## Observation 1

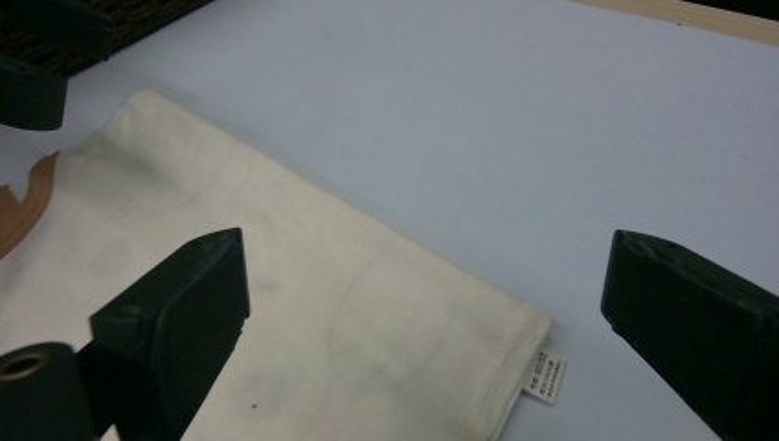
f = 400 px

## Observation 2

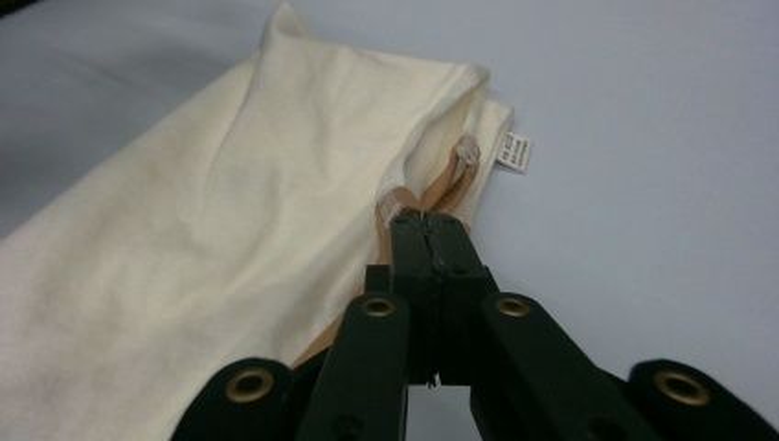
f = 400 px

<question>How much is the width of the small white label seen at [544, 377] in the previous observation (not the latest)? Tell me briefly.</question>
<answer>Maybe 0.014 m.</answer>
